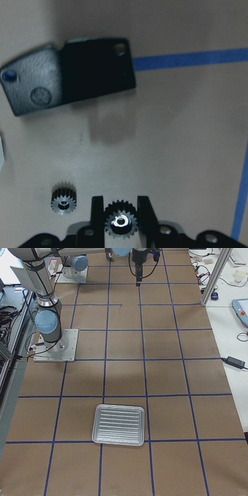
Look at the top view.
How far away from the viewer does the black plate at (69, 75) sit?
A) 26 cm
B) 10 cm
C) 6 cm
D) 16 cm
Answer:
D
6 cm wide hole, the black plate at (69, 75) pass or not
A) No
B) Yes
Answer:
B
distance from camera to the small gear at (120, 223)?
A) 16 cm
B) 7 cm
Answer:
A
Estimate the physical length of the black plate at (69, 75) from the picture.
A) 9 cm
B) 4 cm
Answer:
A
